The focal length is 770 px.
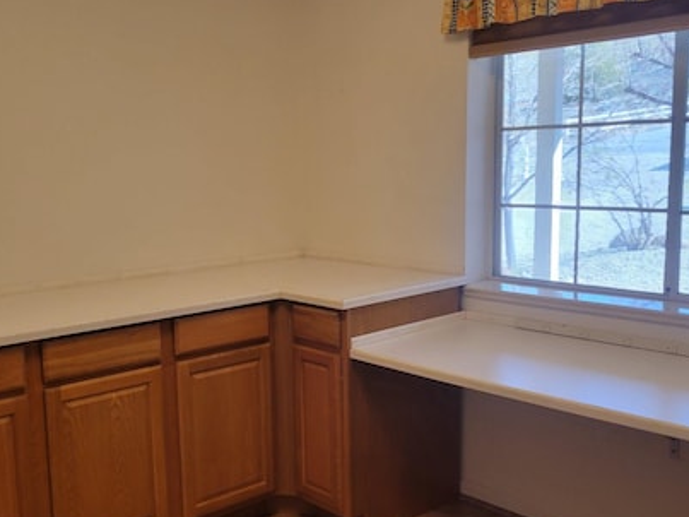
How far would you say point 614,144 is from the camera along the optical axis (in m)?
2.73

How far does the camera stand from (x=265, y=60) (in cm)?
351

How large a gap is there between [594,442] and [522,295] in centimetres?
57

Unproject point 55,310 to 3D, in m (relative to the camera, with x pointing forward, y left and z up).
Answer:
(2.48, 0.94, -0.17)

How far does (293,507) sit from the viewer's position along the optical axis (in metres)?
3.03

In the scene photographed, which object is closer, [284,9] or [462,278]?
[462,278]

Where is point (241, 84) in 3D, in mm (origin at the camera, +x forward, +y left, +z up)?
(3422, 454, 766)

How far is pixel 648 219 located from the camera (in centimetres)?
265

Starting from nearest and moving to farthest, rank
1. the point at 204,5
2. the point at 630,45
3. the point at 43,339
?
the point at 43,339, the point at 630,45, the point at 204,5

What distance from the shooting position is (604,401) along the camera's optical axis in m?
2.06

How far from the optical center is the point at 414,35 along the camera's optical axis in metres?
3.10

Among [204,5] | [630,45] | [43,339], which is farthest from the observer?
[204,5]

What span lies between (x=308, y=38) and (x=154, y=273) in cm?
129

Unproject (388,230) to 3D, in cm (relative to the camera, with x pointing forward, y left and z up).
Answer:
(329, -19, 12)

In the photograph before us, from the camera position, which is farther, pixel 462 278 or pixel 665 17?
pixel 462 278

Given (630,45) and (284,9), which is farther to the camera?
(284,9)

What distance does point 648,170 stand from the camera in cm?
264

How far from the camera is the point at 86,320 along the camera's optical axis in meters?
2.34

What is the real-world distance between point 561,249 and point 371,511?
119cm

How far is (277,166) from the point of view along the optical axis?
3.59 m

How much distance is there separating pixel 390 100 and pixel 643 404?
1.69m

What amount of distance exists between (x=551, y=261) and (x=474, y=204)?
360 millimetres

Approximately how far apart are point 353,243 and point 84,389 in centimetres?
145
